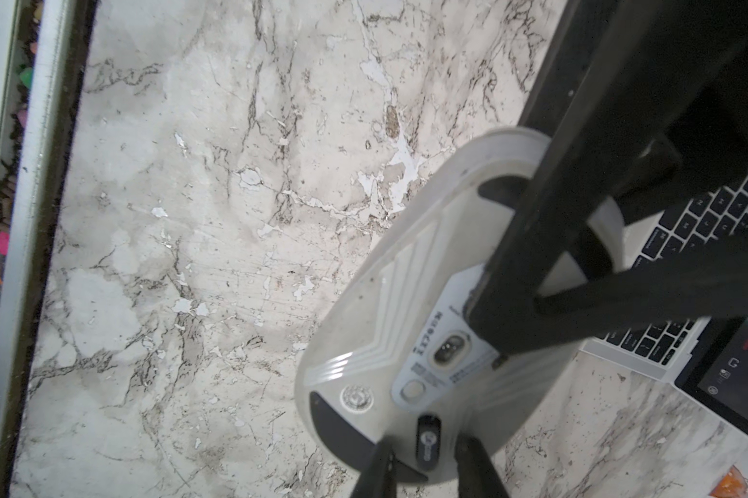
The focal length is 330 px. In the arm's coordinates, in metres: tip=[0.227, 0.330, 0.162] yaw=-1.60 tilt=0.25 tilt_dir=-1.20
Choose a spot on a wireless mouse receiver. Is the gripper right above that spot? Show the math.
Wireless mouse receiver: at (428, 441)
Spot straight below the gripper: (421, 462)
Error right in the image: about 0.001 m
Error up in the image: about 0.009 m
Image right, in the arm's axes = (cos(yaw), sin(yaw)) = (cos(-1.60), sin(-1.60)) = (-0.029, -1.000)
Image up, in the arm's axes = (-sin(yaw), cos(yaw)) = (1.000, -0.029)
Move = error right * image right + error up * image up = 0.001 * (-0.029, -1.000) + 0.009 * (1.000, -0.029) = (0.009, -0.001) m
Goal = tip + move = (0.227, 0.330) + (0.009, -0.001) = (0.236, 0.329) m
Distance to move = sqrt(0.009^2 + (-0.001)^2) = 0.009 m
Lined up (within 0.02 m)? 0.009 < 0.02, so yes
